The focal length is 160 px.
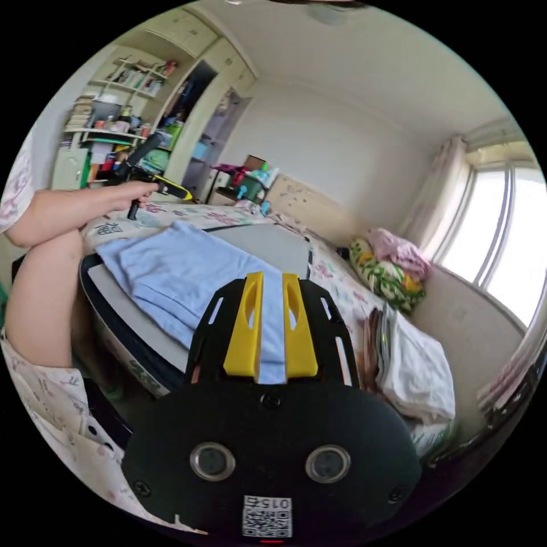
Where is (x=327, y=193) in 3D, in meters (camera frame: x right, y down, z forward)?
(0.821, -1.306, 2.206)

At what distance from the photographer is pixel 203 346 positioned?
0.069m

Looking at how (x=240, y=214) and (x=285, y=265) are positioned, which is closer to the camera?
(x=285, y=265)

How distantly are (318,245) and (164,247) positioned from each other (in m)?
1.742

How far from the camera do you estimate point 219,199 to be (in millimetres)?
2068

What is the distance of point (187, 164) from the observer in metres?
2.157

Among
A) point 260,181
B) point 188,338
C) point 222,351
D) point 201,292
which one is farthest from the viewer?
point 260,181

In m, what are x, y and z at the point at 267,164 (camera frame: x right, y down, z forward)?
(-0.114, -1.849, 2.257)

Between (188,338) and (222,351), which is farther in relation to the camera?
(188,338)

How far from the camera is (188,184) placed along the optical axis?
8.842ft

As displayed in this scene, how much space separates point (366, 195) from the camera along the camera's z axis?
206.8cm

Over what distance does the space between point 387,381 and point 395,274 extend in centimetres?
121.1

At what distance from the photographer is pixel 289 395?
4.6cm

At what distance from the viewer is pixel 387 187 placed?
1.931 metres

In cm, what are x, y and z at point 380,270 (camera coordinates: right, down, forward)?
(90.2, -7.0, 120.2)

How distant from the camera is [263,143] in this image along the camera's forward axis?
84.76 inches

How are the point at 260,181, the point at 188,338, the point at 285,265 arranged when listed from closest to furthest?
the point at 188,338 < the point at 285,265 < the point at 260,181

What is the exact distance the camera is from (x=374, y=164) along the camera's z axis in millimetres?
1874

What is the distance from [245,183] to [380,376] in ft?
8.460

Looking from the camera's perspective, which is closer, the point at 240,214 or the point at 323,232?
the point at 240,214

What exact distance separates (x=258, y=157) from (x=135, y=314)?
2.906m

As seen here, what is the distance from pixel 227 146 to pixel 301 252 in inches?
106.43

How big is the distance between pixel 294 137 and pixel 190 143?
5.607 ft
